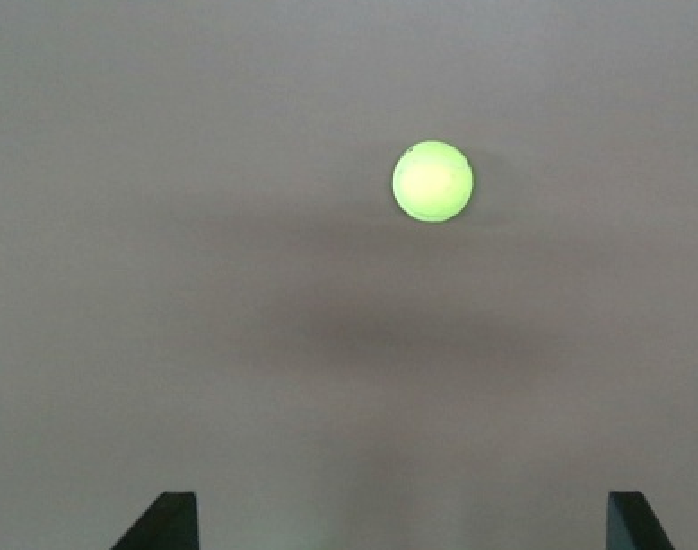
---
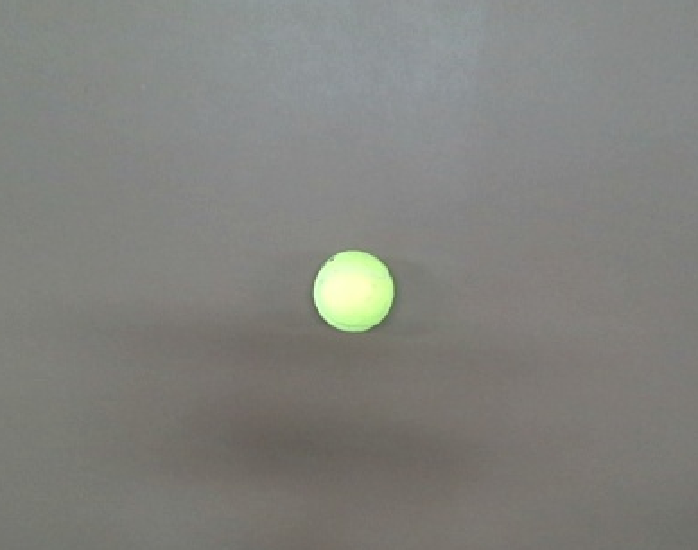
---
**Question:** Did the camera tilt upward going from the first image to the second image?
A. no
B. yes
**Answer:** B

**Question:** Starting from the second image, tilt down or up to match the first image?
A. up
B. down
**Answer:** B

